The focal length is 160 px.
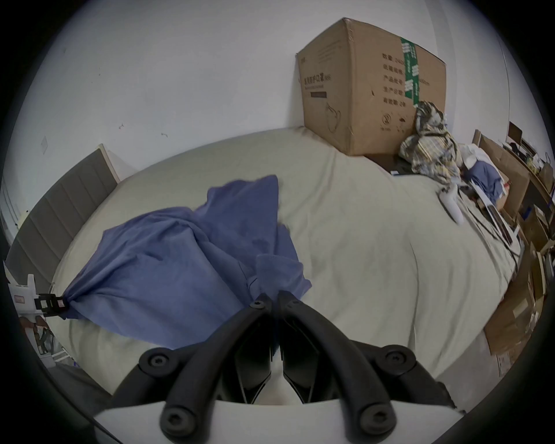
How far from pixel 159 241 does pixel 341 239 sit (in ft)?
1.15

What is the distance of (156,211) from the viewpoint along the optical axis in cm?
39.0

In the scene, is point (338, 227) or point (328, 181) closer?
point (338, 227)

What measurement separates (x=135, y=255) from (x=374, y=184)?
1.904ft

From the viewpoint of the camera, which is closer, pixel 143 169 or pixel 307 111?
pixel 307 111

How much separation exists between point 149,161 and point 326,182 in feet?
4.08

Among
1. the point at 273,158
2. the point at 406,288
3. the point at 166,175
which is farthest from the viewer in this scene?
the point at 166,175

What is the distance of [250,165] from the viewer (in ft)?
1.72

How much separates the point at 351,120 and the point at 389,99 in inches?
6.93

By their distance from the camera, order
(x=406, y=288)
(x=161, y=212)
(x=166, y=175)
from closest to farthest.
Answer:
(x=406, y=288) → (x=161, y=212) → (x=166, y=175)

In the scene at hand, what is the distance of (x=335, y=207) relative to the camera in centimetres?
31.5

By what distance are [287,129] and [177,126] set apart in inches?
28.13

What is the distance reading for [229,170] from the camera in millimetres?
519

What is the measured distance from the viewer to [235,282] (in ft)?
0.71

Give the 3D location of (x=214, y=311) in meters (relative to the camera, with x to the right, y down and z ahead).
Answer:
(-0.084, 0.118, 0.186)

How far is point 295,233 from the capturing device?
280mm

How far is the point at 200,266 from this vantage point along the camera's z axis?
229mm

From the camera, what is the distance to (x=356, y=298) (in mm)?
185

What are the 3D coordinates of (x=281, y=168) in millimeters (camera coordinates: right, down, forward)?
(13, -162, 474)

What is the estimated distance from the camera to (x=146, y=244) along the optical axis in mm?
278

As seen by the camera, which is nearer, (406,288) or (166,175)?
(406,288)

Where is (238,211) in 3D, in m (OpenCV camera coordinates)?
(-0.078, -0.022, 0.325)

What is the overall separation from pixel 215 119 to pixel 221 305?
1051mm
